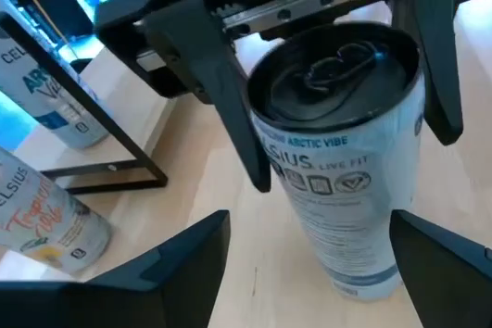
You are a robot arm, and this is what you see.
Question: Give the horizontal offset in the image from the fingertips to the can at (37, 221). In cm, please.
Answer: left by 19.2 centimetres

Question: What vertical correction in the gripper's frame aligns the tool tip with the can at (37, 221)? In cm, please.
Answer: down by 5.7 centimetres

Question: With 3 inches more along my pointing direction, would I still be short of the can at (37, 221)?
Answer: yep

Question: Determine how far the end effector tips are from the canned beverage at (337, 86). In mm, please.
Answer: around 49 millimetres

